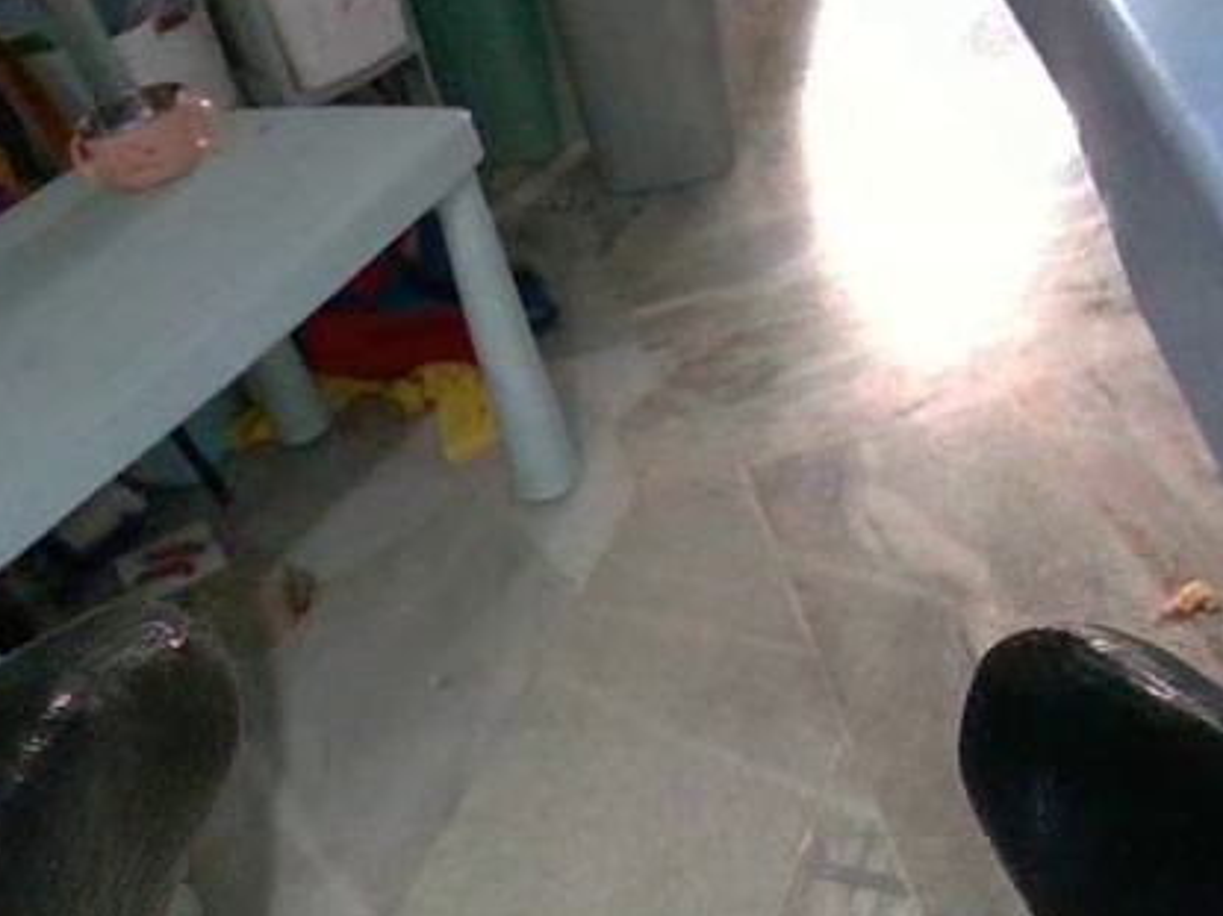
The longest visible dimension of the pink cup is 6.1 in.
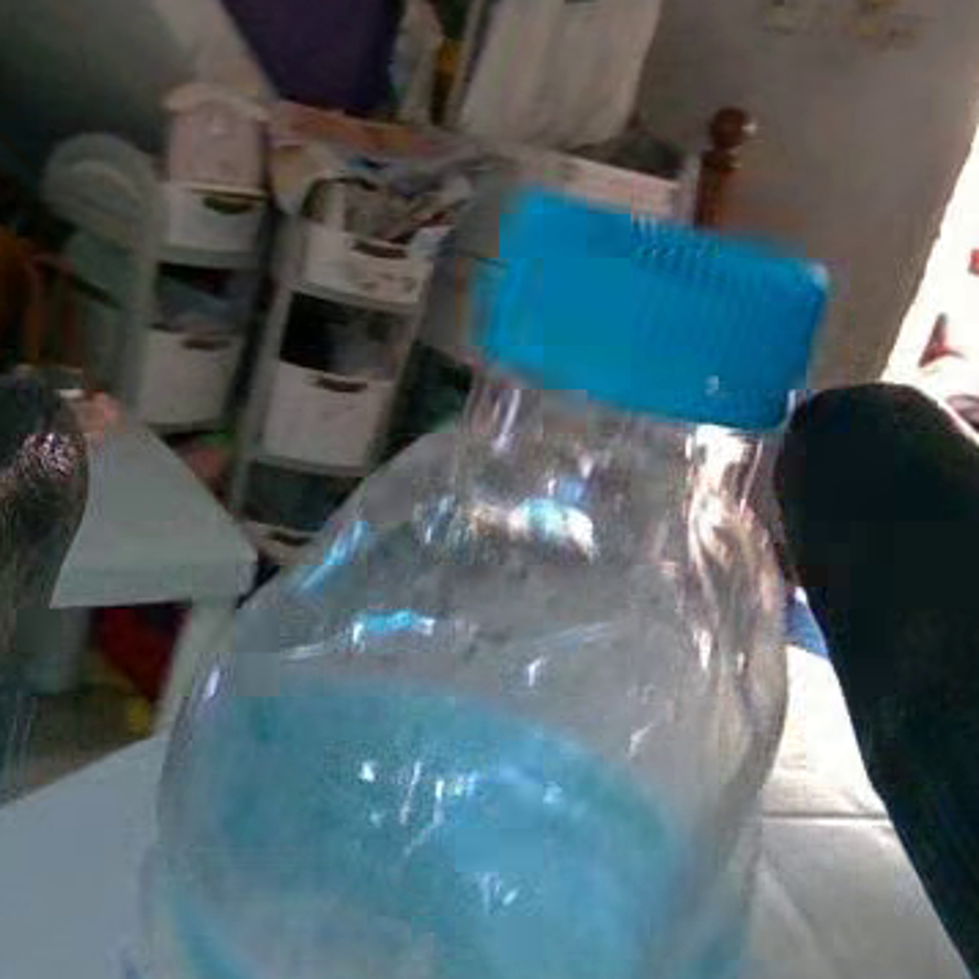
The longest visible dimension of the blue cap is 1.1 in.
